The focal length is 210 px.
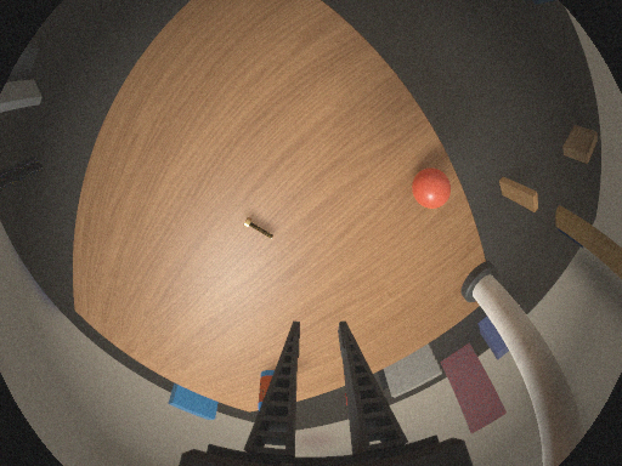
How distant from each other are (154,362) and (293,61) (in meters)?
0.76

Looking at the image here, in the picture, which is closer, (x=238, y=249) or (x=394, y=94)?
(x=394, y=94)

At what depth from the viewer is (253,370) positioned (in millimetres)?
414

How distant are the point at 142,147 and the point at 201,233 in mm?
137

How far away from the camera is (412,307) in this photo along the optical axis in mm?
336

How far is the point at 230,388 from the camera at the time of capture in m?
0.48

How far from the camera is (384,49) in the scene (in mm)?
734

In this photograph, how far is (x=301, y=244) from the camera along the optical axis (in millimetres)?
260

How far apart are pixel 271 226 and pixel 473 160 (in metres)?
1.40

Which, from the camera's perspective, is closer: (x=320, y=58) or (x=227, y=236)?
(x=320, y=58)

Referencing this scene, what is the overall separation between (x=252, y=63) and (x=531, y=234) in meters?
2.65

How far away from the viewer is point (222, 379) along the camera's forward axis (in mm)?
444

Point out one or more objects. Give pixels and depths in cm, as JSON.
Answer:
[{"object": "bolt", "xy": [256, 227], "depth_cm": 23.8}, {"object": "ball", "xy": [431, 188], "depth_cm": 19.1}]

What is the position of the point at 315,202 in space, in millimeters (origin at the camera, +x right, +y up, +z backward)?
(5, 35, -236)

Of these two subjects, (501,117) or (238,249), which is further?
(501,117)

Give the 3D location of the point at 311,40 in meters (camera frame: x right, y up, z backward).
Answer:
(0.001, 0.195, -0.152)

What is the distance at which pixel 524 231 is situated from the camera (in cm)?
131.5

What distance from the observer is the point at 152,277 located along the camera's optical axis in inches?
10.81
